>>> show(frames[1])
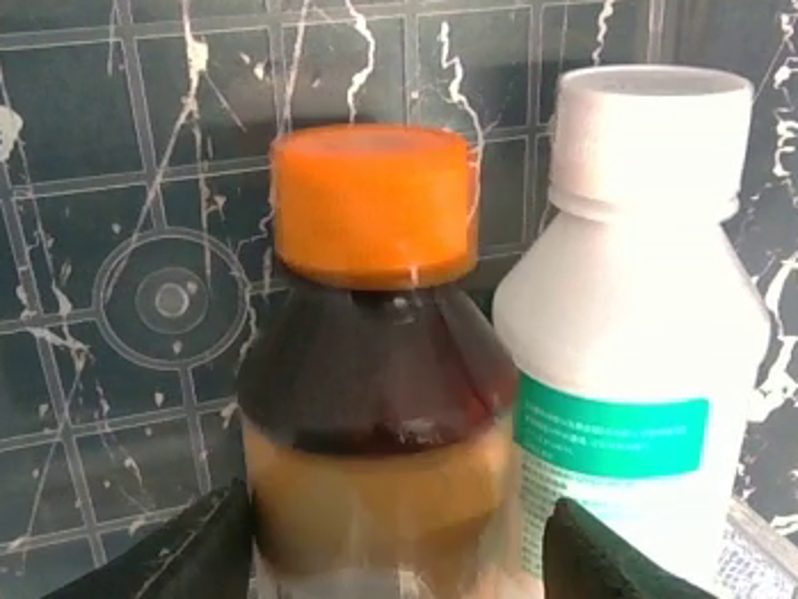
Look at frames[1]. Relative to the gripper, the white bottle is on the right.
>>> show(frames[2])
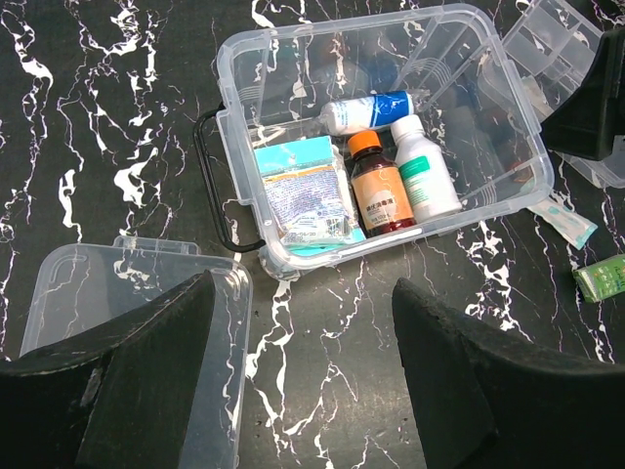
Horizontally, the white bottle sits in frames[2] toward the right.
